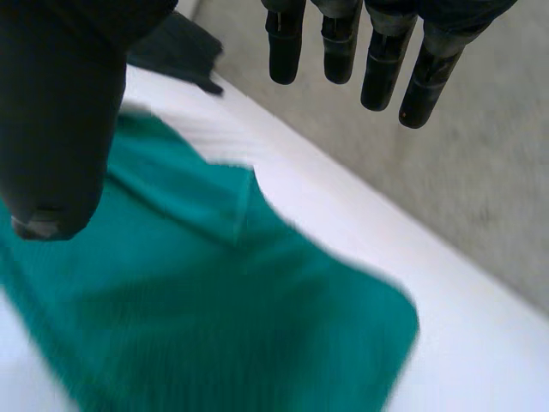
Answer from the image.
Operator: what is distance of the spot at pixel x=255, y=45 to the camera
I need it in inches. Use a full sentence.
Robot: The camera sees the spot at pixel x=255, y=45 at a depth of 29.3in.
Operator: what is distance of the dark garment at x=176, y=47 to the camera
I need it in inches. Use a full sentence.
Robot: The camera sees the dark garment at x=176, y=47 at a depth of 23.4in.
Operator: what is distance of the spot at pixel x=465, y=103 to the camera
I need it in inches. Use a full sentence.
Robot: The camera sees the spot at pixel x=465, y=103 at a depth of 20.7in.
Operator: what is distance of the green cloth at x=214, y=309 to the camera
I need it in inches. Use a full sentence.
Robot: The camera sees the green cloth at x=214, y=309 at a depth of 7.1in.
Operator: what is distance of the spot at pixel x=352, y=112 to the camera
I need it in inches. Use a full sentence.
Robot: The camera sees the spot at pixel x=352, y=112 at a depth of 25.0in.
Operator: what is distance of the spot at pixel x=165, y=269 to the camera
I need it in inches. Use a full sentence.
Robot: The camera sees the spot at pixel x=165, y=269 at a depth of 7.7in.
